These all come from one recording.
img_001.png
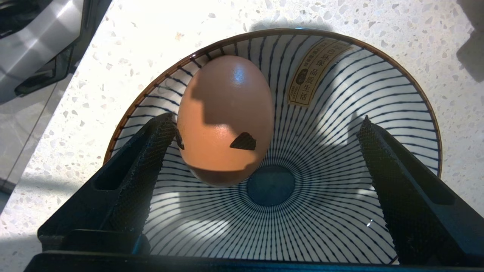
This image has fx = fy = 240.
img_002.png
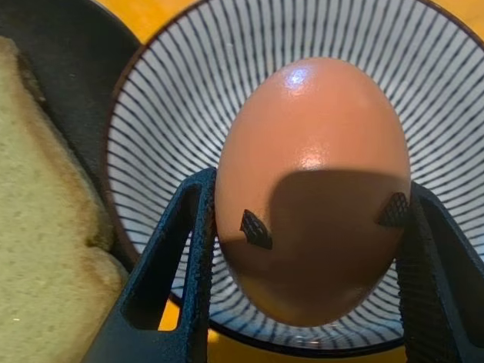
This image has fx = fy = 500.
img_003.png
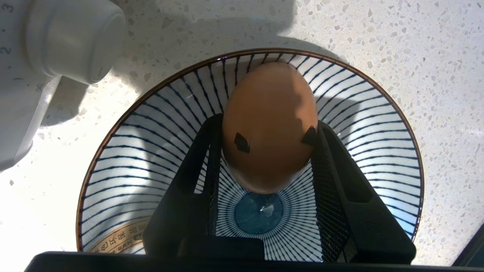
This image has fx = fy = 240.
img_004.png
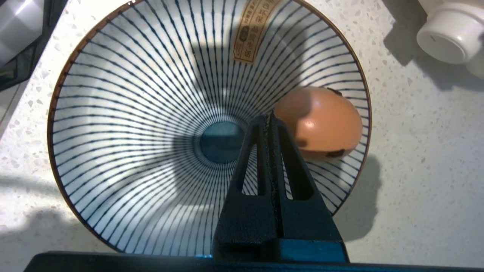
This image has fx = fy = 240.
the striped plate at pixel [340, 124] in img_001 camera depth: 0.146 m
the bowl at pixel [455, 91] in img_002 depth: 0.154 m
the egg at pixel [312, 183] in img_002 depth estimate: 0.095 m
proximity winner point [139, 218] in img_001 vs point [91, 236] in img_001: Point [91, 236] in img_001
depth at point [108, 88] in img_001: 0.135 m
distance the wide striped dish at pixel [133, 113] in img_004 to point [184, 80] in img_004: 0.037 m
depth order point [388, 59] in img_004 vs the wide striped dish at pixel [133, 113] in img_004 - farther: Point [388, 59] in img_004
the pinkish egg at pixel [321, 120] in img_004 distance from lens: 0.136 m
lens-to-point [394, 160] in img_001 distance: 0.094 m
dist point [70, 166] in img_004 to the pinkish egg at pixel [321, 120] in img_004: 0.141 m
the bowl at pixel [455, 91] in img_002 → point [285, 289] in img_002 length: 0.089 m
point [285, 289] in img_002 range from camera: 0.111 m
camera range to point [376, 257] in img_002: 0.109 m
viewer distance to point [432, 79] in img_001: 0.150 m
